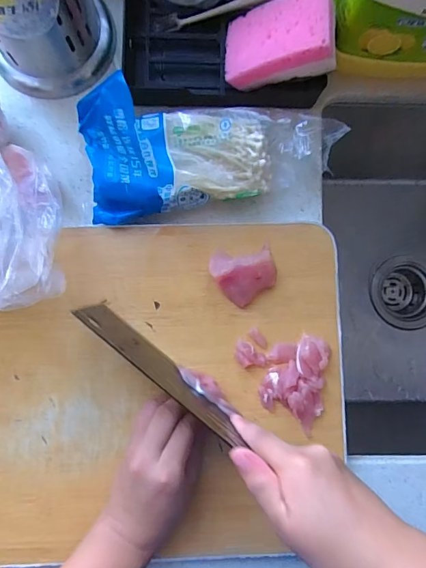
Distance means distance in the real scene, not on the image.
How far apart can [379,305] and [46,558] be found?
1.685ft

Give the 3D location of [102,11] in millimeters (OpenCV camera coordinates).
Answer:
(-106, -262, 412)

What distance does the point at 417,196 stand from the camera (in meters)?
0.630

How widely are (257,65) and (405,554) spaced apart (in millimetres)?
371

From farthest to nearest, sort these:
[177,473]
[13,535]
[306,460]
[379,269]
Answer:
[379,269] → [13,535] → [177,473] → [306,460]

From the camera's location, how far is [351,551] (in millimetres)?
258

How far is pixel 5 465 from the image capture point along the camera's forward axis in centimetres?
37.6

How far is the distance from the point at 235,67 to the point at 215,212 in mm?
127

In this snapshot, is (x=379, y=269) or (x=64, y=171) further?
(x=379, y=269)

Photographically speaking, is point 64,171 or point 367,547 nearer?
point 367,547

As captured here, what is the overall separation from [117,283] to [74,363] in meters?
0.080

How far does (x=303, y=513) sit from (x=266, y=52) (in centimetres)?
34.9

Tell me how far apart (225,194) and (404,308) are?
426mm

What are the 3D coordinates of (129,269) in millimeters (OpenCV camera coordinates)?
(-77, -13, 393)

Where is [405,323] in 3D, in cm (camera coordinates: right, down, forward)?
(28.2, 5.8, 62.7)

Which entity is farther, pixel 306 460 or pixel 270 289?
pixel 270 289

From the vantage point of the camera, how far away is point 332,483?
0.278 meters

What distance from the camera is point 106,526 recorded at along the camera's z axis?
0.334m

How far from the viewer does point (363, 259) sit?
634 millimetres

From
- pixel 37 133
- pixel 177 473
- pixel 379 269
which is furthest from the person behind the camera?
pixel 379 269

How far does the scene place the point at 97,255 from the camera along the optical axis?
391mm

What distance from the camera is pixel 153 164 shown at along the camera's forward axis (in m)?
0.364

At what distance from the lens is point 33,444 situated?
37.8 centimetres
